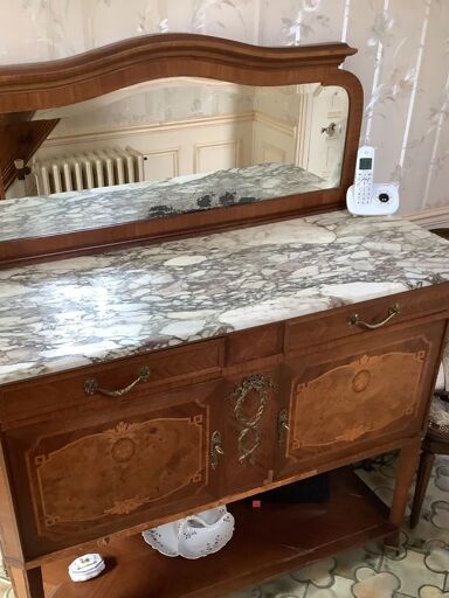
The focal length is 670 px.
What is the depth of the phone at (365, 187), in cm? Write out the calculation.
Opposite edges: (369, 146), (369, 216)
True size across the view ≈ 18.7 cm
Size in the image = 216 - 146 = 70 px
Distance = focal length * true size / size in the image = 670 * 18.7 / 70 = 179.0 cm
